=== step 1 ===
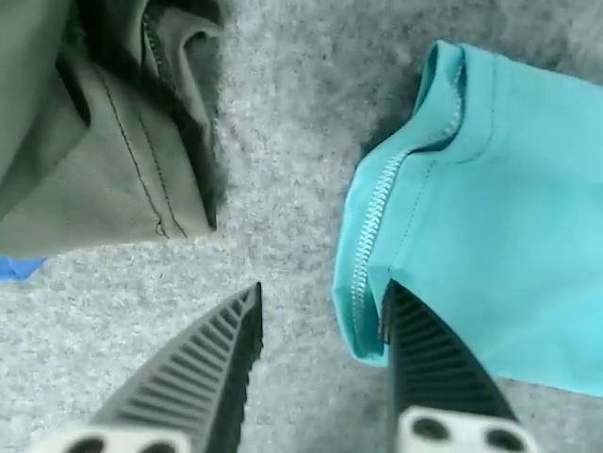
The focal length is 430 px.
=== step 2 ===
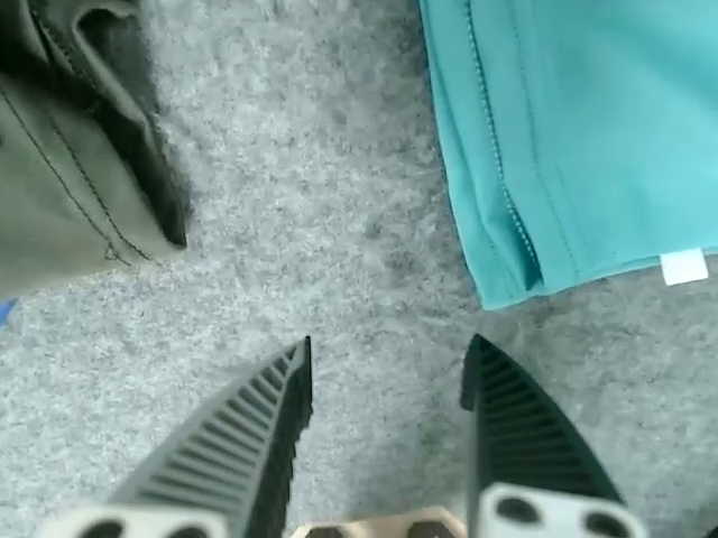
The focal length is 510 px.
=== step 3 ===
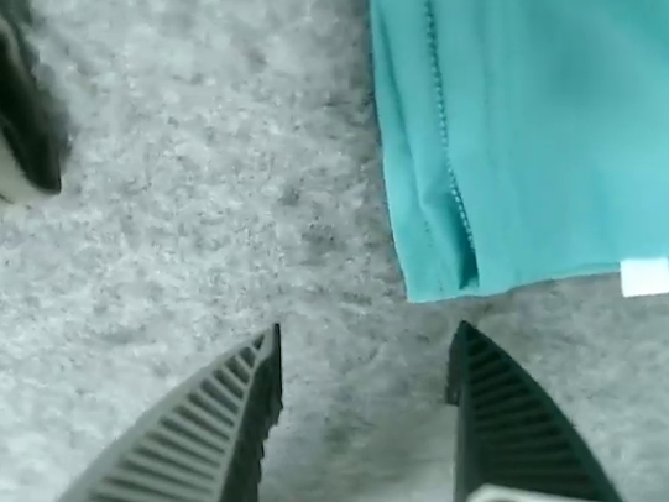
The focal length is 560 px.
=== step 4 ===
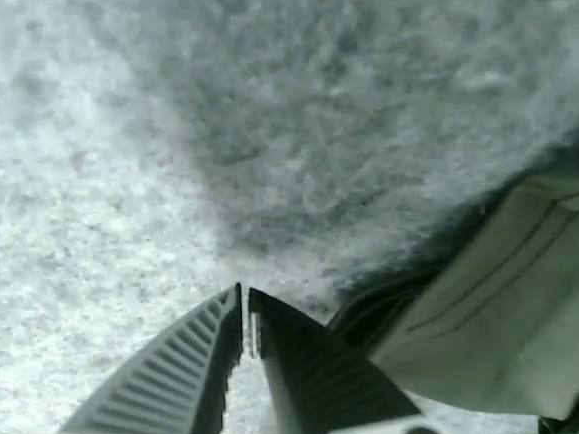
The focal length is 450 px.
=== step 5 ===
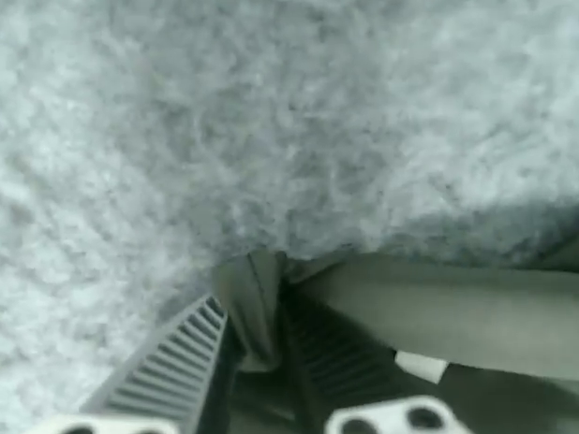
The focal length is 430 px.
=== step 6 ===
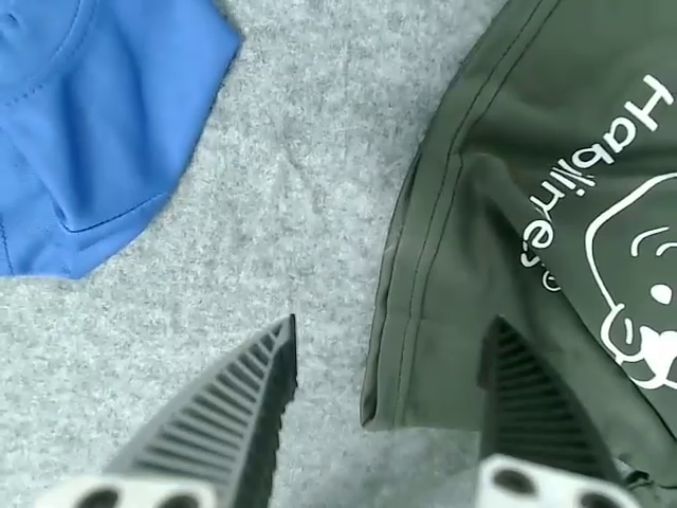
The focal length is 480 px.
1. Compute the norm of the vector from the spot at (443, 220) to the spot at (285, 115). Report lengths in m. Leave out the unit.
0.078
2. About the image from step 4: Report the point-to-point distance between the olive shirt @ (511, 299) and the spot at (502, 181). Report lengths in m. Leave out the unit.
0.051
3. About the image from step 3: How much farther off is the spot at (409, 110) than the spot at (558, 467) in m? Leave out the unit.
0.052
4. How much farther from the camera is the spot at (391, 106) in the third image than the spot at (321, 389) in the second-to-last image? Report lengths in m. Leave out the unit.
0.051
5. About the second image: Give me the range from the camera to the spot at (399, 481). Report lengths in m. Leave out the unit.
0.230
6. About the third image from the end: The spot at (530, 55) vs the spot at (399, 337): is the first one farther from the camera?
No
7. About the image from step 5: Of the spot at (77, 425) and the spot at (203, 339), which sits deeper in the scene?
spot at (203, 339)
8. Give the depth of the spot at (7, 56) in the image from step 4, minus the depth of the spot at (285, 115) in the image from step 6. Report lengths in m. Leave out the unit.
-0.098
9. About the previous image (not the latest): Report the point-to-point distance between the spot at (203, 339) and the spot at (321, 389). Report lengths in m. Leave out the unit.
0.030
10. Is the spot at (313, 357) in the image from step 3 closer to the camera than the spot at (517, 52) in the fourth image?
No
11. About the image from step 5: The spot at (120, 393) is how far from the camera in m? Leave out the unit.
0.083
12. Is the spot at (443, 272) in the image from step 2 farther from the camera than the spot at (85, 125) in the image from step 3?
Yes
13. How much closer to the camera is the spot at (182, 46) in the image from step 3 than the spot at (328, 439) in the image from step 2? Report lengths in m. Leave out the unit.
0.082
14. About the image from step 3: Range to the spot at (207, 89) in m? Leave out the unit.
0.141
